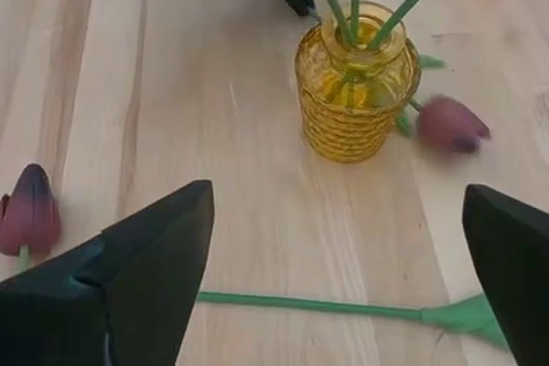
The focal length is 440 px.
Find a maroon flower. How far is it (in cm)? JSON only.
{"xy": [451, 126], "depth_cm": 29.9}
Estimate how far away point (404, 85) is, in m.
0.24
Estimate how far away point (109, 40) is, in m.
0.35
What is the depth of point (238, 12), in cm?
37.3
